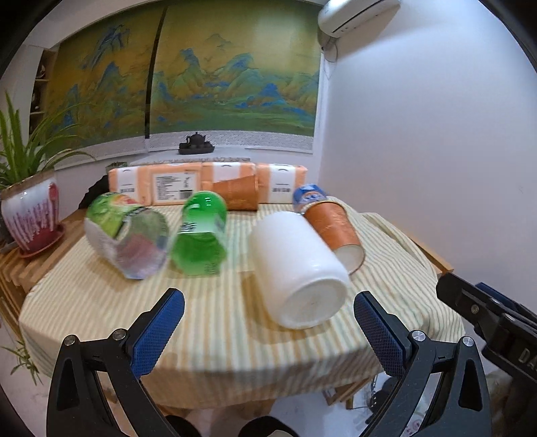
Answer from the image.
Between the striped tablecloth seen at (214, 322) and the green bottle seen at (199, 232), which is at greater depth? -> Probably the green bottle.
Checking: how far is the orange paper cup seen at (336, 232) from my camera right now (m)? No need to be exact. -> It's about 0.23 m away.
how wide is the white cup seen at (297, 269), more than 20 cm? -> Nope.
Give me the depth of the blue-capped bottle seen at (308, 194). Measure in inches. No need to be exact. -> Estimated at 13 in.
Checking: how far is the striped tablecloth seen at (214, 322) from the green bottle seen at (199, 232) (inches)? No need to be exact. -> Around 3 in, point to point.
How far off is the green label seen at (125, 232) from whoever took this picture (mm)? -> The depth is 165 mm.
